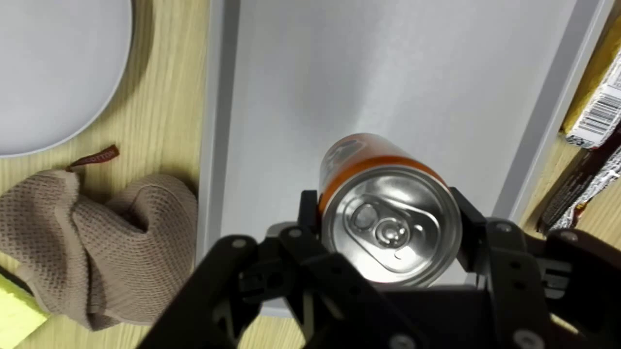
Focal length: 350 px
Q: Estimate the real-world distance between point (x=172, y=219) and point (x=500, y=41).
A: 31.0 cm
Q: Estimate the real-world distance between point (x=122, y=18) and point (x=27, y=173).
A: 17.6 cm
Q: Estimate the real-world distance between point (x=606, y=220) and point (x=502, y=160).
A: 14.4 cm
